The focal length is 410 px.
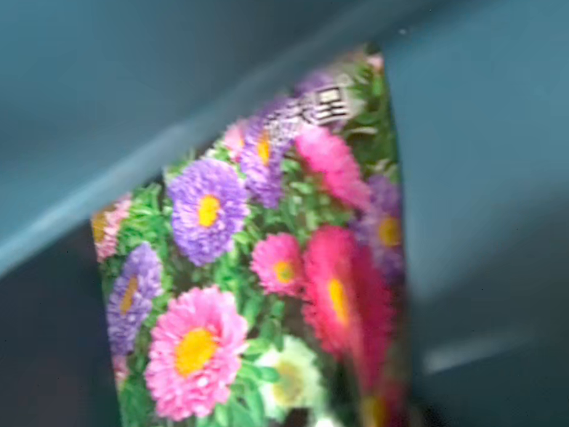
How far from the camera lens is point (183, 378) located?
0.13 meters

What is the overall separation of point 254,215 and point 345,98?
0.138 ft

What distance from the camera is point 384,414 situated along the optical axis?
0.355ft

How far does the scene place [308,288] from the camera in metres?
0.12

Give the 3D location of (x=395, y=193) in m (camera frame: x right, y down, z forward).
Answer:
(0.034, -0.006, 0.121)

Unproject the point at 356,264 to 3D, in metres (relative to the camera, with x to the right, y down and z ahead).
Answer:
(0.022, 0.014, 0.120)

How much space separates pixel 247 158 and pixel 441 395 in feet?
0.28

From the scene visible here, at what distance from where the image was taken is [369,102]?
12.0 cm

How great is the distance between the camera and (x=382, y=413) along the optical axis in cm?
10.9

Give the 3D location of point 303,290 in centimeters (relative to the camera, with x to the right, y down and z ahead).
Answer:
(0.7, 2.1, 12.3)

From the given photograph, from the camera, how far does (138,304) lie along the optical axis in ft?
0.46

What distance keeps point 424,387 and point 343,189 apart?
58 mm

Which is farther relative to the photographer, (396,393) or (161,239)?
(161,239)

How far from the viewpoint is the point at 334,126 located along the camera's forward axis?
122 millimetres

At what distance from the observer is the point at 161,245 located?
0.450 feet

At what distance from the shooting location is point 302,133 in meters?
0.12

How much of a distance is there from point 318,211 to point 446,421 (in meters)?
0.07

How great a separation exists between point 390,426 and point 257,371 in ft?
0.13

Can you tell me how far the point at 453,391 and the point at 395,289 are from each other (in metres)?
0.03
